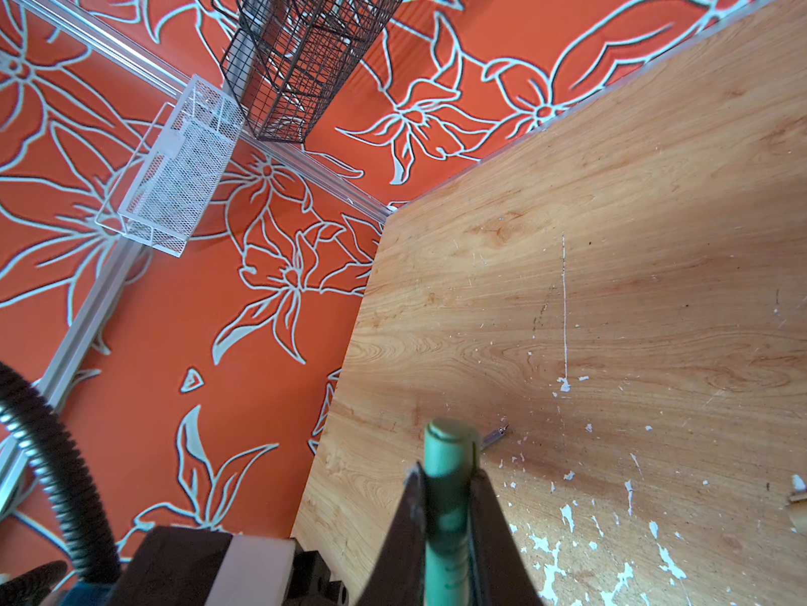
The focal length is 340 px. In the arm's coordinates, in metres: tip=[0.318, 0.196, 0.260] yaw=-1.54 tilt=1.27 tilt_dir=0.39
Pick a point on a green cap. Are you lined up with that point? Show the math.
Green cap: pixel (447, 504)
Spot straight below the gripper: (722, 527)
Error right in the picture ≈ 0.008 m (as if seen from straight overhead; perspective puts the point's pixel left of the landing spot)
Error up in the picture ≈ -0.005 m (as if seen from straight overhead; perspective puts the point's pixel above the landing spot)
Picture right, in the arm's axes = (cos(yaw), sin(yaw)) = (cos(-1.54), sin(-1.54)) = (0.031, -1.000)
Picture up, in the arm's axes = (-sin(yaw), cos(yaw)) = (1.000, 0.031)
Move = error right * picture right + error up * picture up = 0.008 * (0.031, -1.000) + (-0.005) * (1.000, 0.031) = (-0.005, -0.008) m
Goal = tip + move = (0.318, 0.196) + (-0.005, -0.008) = (0.313, 0.188) m
Length of the move = sqrt((-0.005)^2 + (-0.008)^2) = 0.009 m
Lined up (within 0.02 m)? 0.009 < 0.02, so yes
